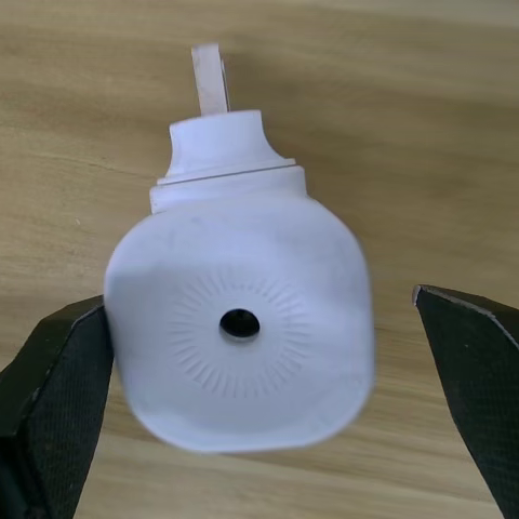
Q1. Check the length of the mosquito repellent heater at 238,324.
A1. 9.0 cm

Q2. Edge to edge, how wide is the mosquito repellent heater at 238,324?
A2. 5.1 cm

Q3. What distance separates the mosquito repellent heater at 238,324 from the camera?
A3. 9.0 cm

